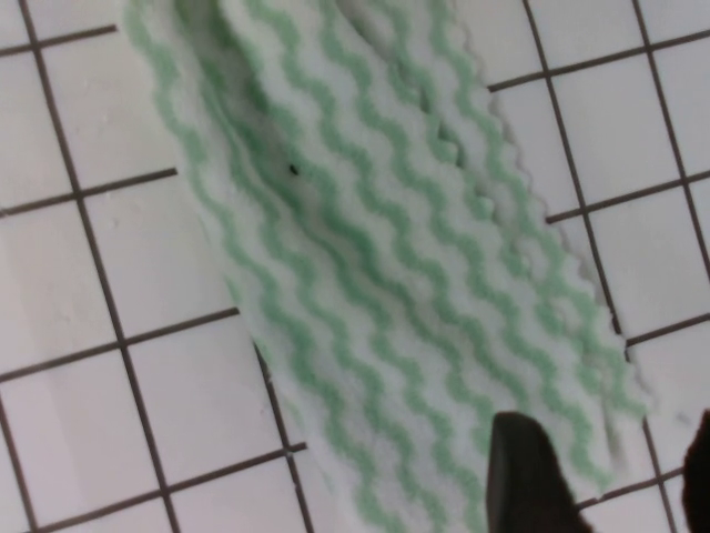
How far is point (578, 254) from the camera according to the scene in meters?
0.234

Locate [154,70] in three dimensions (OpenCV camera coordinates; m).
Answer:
(-0.061, -0.065, 0.210)

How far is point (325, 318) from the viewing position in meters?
0.217

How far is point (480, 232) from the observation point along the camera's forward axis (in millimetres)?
227

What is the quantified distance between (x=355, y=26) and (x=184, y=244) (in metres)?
0.090

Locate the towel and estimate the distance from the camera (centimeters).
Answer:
(377, 243), 22.0 centimeters

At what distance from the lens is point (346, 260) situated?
0.218m

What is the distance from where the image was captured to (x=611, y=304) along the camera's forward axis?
0.774ft

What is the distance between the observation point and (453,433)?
224mm

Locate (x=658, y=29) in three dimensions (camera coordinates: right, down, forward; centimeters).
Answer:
(10.8, -8.9, 23.9)

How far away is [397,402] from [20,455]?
117 millimetres

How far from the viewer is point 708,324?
0.240 m

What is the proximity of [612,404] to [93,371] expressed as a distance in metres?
0.172

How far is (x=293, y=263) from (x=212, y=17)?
8.1cm

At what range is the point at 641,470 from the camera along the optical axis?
0.773 ft
